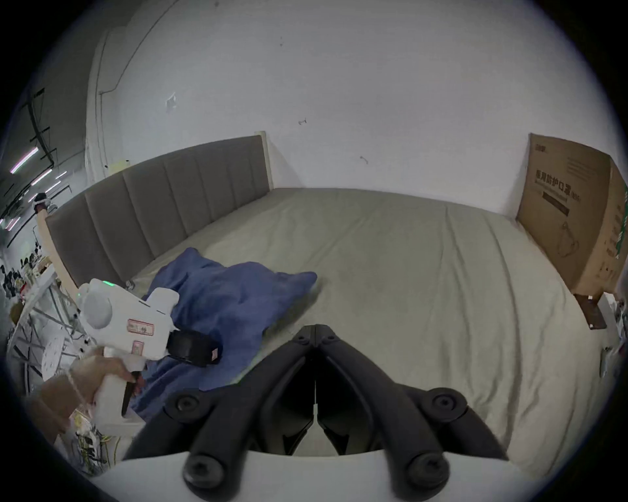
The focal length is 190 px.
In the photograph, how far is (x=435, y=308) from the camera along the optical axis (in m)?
0.285

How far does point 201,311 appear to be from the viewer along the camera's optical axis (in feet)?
0.946

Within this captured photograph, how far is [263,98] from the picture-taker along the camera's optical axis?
833mm

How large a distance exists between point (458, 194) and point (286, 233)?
867 mm

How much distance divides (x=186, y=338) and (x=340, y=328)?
231mm

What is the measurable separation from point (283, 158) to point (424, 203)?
2.671 feet

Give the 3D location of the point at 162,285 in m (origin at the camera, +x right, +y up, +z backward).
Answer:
(-0.391, -0.089, -0.371)

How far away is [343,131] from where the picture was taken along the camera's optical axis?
81.0 cm

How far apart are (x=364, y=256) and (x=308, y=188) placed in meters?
0.734

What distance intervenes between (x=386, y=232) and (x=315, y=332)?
487mm

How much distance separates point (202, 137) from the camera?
113.8 centimetres

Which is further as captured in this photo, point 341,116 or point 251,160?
point 251,160

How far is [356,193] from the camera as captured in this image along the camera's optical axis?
87.3 cm

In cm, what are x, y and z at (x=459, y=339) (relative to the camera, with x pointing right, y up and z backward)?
(23.9, -14.5, -22.2)

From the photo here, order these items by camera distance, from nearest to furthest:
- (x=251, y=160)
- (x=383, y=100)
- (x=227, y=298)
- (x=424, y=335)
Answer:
(x=424, y=335), (x=227, y=298), (x=383, y=100), (x=251, y=160)

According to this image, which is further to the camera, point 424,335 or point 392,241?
point 392,241

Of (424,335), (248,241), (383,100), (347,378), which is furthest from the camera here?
(383,100)

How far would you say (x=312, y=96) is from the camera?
29.56 inches

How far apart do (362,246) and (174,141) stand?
6.536ft

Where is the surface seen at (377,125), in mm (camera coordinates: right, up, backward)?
(307, 606, -728)

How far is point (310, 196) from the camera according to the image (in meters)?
0.888

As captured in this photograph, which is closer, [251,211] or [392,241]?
[392,241]

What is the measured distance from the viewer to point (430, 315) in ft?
0.899
